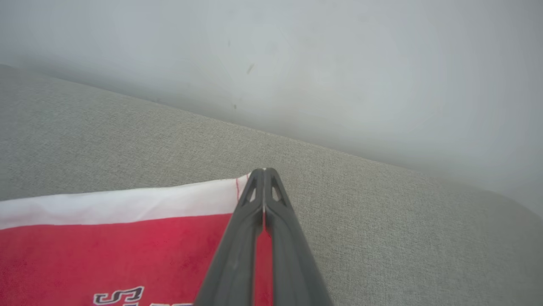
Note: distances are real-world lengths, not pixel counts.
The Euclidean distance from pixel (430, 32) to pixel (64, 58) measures 635 millimeters.
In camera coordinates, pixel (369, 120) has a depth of 349 millimeters.
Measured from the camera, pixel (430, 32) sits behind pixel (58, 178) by 46 millimeters.
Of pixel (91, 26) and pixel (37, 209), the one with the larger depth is pixel (91, 26).
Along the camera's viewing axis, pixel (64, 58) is 406 millimeters out.
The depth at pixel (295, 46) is 286 millimeters.
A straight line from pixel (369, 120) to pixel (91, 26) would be 494 millimeters long.
